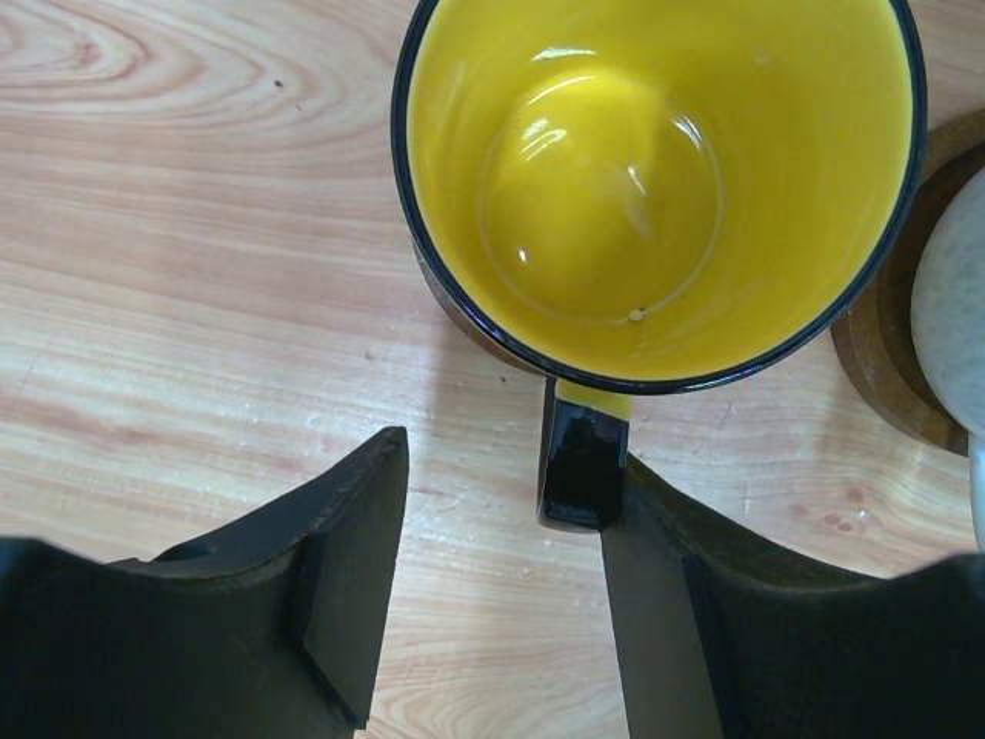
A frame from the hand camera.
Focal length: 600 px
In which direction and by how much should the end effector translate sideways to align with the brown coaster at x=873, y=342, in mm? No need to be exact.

115 millimeters to the right.

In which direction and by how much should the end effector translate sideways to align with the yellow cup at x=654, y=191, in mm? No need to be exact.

44 millimeters to the right.

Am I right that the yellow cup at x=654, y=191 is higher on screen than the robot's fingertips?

Yes.

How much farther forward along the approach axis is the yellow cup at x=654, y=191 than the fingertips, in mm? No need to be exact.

75 millimeters.

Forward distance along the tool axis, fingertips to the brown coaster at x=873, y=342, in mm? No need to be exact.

47 millimeters.

